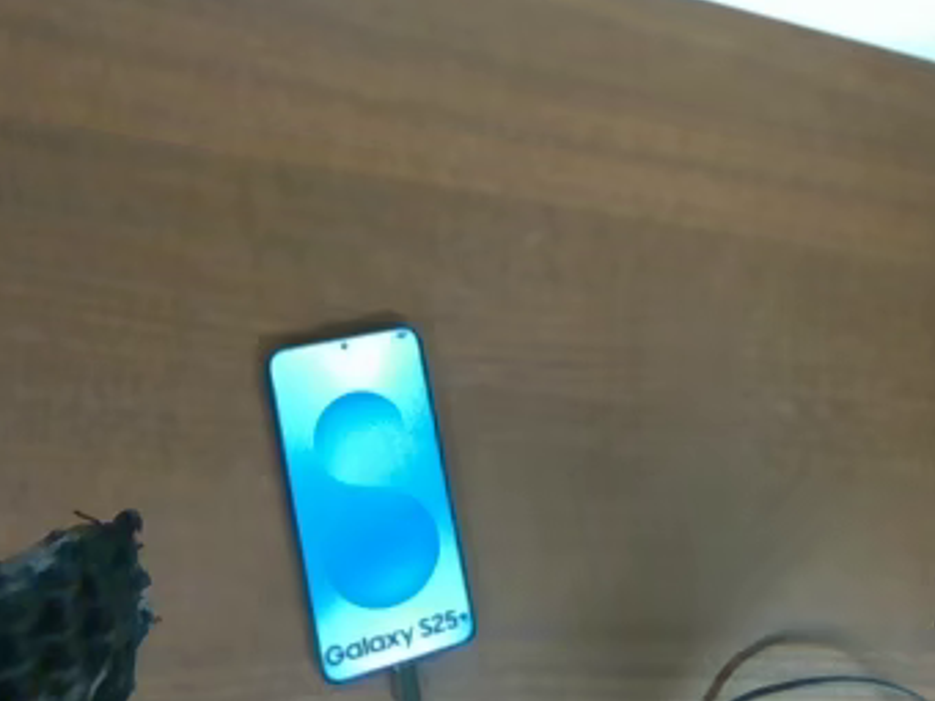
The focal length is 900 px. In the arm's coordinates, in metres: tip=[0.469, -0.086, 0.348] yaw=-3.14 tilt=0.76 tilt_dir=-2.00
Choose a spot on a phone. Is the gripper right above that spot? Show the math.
Phone: pixel (356, 421)
Spot straight below the gripper: (285, 494)
Error right in the picture ≈ 0.030 m
Error up in the picture ≈ 0.035 m
Picture right, in the arm's axes = (cos(yaw), sin(yaw)) = (cos(-3.14), sin(-3.14)) = (-1.000, -0.002)
Picture up, in the arm's axes = (-sin(yaw), cos(yaw)) = (0.002, -1.000)
Move = error right × picture right + error up × picture up = 0.030 × (-1.000, -0.002) + 0.035 × (0.002, -1.000) = (-0.030, -0.035) m
New position = tip + move = (0.469, -0.086) + (-0.030, -0.035) = (0.439, -0.121) m
Distance to move = √((-0.030)² + (-0.035)²) = 0.046 m
Lined up (within 0.02 m)? 0.046 ≥ 0.02, so no
